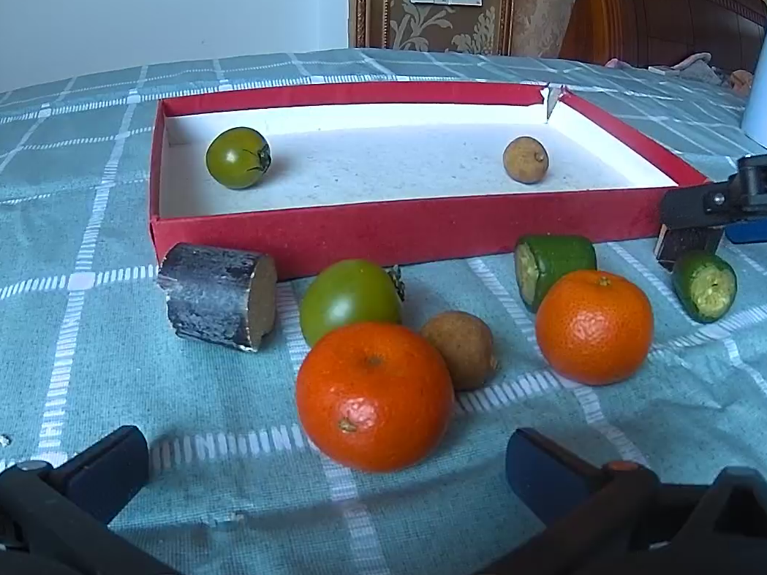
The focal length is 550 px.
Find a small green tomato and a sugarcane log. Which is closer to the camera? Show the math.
Small green tomato: at (237, 156), depth ≈ 27.9 cm
Sugarcane log: at (219, 295), depth ≈ 17.6 cm
Comparison: 17.6 < 27.9
Closer: sugarcane log
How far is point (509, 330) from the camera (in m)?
0.20
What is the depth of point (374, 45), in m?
0.88
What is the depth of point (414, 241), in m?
0.23
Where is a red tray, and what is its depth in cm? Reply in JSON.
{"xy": [402, 237], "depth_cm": 22.8}
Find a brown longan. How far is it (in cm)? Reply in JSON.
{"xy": [526, 158], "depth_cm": 30.6}
